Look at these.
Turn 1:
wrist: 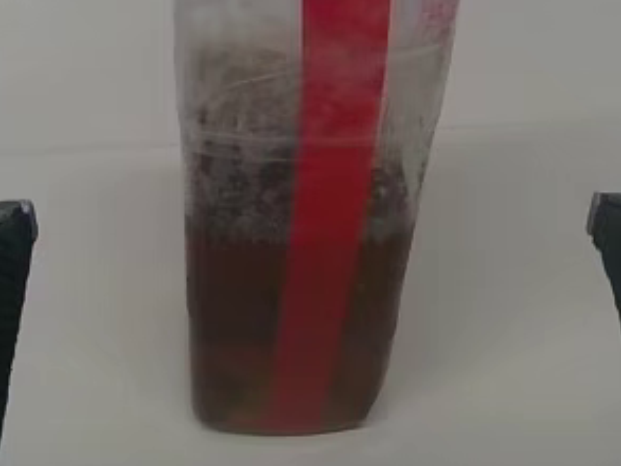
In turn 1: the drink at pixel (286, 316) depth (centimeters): 16
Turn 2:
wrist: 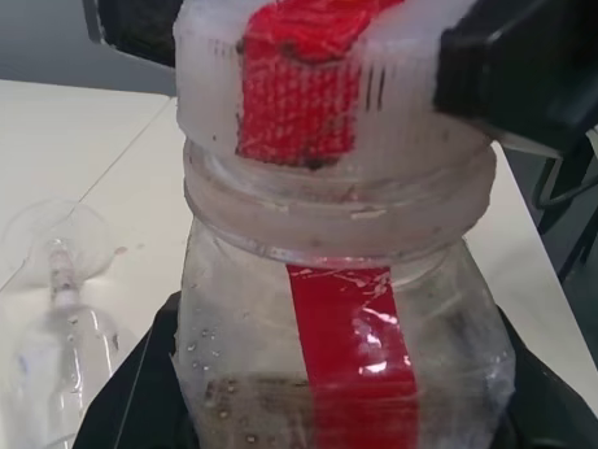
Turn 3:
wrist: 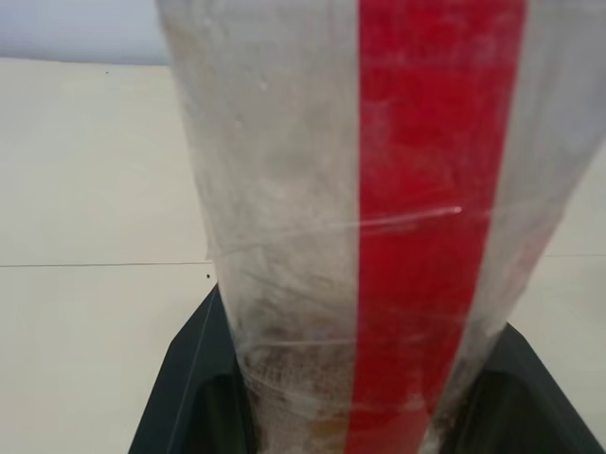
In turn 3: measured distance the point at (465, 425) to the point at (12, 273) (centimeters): 21
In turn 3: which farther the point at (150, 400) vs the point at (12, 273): point at (12, 273)
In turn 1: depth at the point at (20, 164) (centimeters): 24
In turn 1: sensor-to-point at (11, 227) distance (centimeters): 9
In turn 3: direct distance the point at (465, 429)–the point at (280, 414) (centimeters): 3
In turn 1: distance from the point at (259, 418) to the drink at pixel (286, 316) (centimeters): 3
